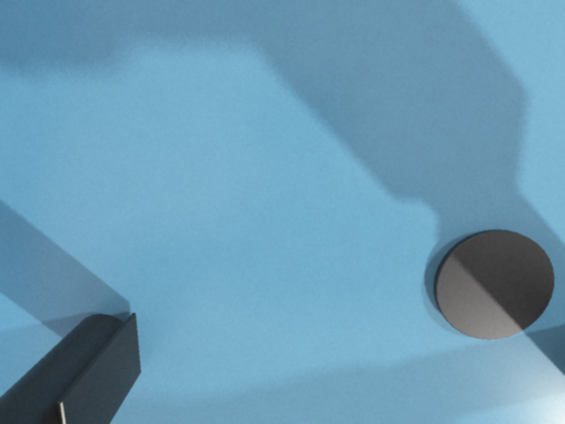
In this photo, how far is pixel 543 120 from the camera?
7.8 centimetres

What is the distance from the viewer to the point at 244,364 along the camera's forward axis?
0.09 metres

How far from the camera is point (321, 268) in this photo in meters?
0.09

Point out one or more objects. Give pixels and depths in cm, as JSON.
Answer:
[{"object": "coin", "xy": [493, 283], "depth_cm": 8.4}]

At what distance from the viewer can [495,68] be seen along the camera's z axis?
0.250ft

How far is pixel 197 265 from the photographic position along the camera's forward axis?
3.45 inches

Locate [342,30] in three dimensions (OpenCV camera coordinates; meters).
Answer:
(0.012, -0.036, 0.076)

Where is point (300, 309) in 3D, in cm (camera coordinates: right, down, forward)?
(0.4, 2.3, 8.9)

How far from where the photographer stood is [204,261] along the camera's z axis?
0.09m

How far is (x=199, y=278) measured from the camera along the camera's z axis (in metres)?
0.09

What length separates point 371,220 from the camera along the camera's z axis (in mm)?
84
